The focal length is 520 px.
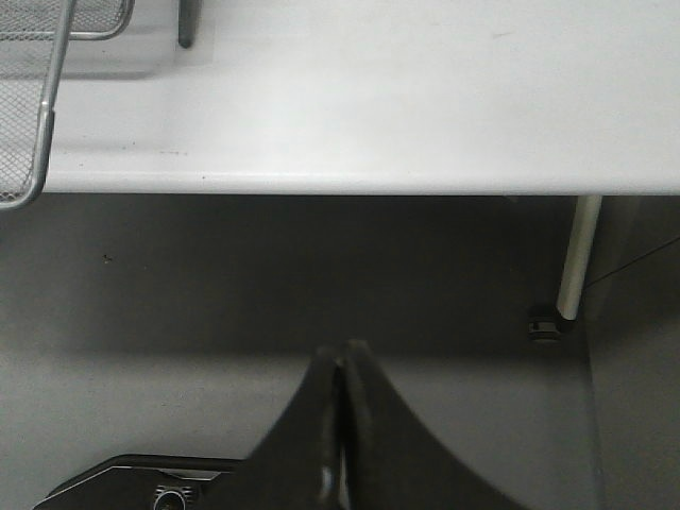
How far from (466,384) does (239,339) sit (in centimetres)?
46.0

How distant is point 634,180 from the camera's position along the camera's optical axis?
14.61 inches

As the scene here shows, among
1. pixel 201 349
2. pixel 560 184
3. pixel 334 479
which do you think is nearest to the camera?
pixel 334 479

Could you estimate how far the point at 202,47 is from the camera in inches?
16.15

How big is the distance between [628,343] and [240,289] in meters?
0.709

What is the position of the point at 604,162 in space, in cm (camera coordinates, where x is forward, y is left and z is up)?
(37.5, -19.0, 5.7)

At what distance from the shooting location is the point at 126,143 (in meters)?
0.387

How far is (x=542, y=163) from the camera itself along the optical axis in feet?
1.232

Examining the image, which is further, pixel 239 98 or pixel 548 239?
pixel 548 239

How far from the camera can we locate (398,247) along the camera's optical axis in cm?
109.7

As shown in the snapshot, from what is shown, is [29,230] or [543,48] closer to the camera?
[543,48]

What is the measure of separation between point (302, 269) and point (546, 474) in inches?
23.61

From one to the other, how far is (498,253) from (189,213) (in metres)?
0.661

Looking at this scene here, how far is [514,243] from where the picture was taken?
1085 mm

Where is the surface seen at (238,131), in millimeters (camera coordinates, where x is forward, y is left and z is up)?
(388, 73, 83)

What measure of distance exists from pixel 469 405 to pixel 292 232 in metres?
0.494

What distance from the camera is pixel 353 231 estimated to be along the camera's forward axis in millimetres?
1109

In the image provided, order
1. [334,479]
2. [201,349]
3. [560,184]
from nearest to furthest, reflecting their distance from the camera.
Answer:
[334,479] < [560,184] < [201,349]

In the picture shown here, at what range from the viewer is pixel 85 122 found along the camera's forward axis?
15.49 inches

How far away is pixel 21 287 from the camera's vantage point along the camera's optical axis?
1.115m

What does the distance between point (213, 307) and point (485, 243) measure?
0.580 m

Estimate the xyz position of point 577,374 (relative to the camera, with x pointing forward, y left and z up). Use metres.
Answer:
(1.016, -0.464, -0.254)

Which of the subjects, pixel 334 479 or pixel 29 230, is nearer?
pixel 334 479
